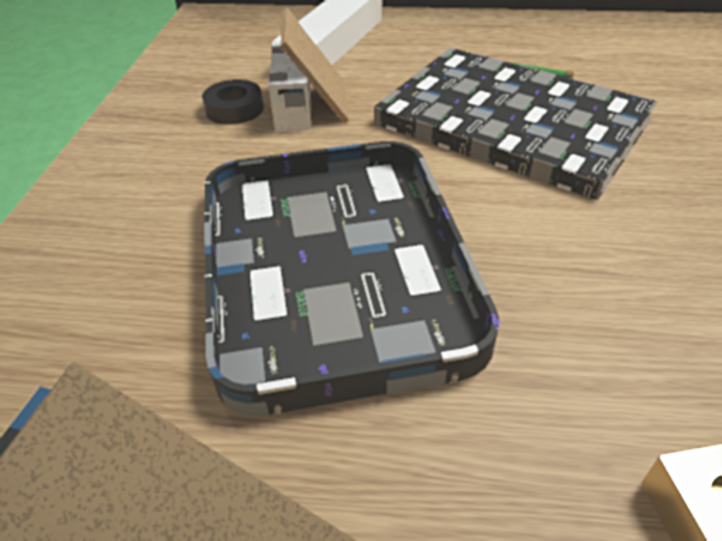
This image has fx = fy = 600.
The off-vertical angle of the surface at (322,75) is 33°.
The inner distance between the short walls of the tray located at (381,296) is 236 mm.
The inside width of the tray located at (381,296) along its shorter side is 179 mm.
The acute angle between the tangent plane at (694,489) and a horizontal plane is 0°.
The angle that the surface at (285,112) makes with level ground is 90°.
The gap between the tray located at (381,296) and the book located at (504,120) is 49 mm.
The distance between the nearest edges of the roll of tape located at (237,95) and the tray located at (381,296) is 106 mm.
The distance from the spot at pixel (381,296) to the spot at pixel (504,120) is 245 mm.
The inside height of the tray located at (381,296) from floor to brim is 23 mm.
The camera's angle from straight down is 45°.
